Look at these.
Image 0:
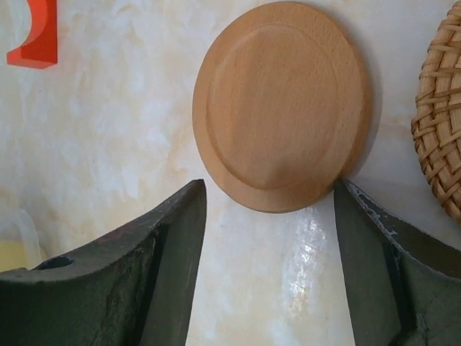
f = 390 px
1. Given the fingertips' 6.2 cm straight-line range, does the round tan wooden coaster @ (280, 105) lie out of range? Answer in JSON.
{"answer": false}
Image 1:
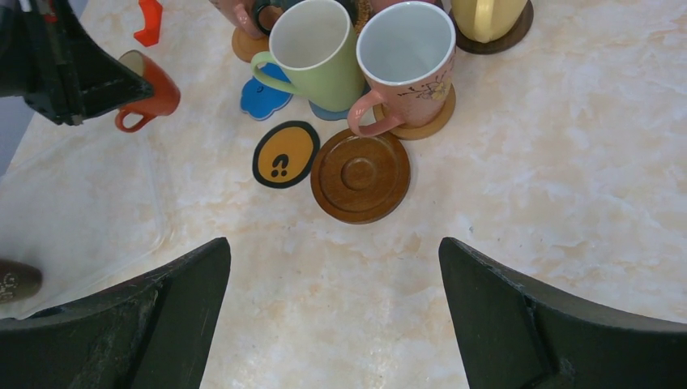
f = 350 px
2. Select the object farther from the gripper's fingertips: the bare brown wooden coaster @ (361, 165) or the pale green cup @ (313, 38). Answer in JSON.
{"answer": "pale green cup"}
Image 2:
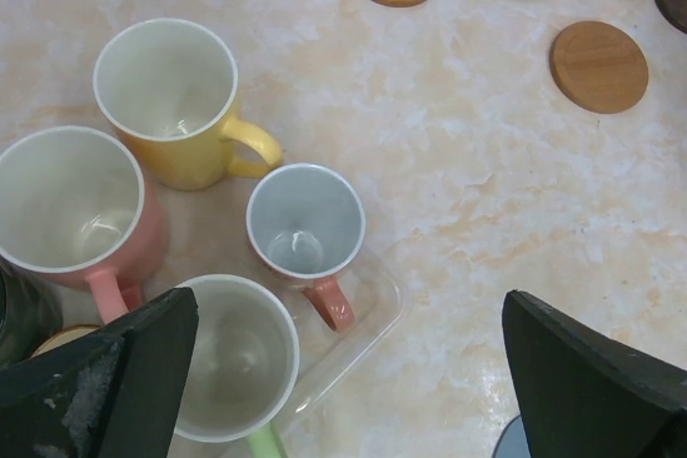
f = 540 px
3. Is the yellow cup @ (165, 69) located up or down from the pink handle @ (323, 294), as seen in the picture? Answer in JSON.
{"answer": "up"}
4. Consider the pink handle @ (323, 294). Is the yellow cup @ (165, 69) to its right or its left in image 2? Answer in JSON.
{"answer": "left"}
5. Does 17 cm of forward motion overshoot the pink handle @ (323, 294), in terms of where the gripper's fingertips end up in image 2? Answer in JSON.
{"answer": true}
